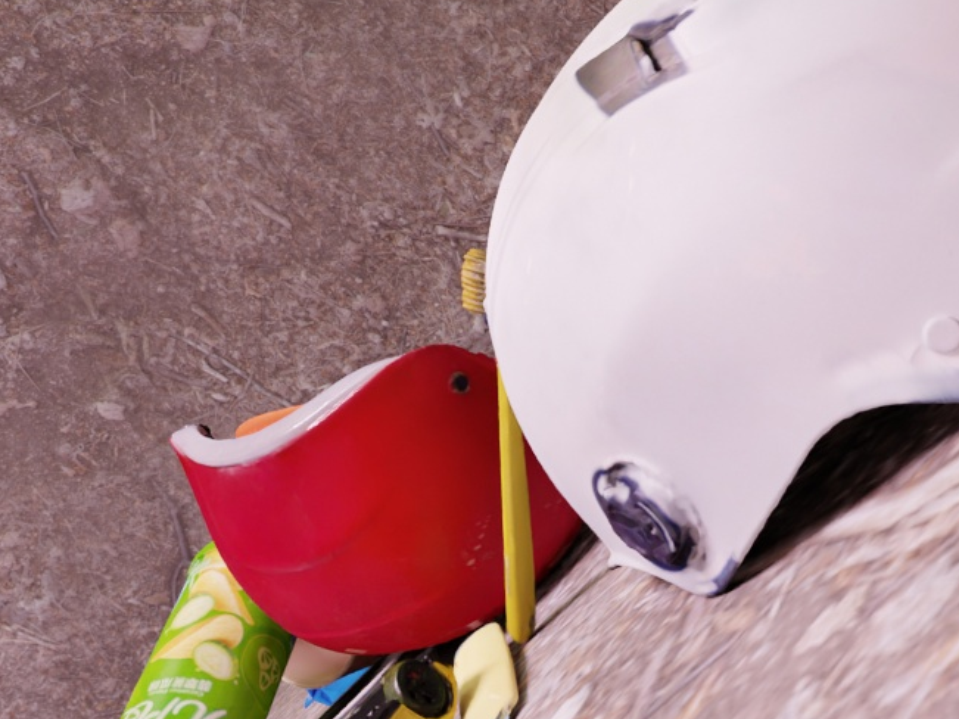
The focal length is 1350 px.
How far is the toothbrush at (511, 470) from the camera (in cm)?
52.7
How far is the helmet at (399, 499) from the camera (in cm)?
70.8
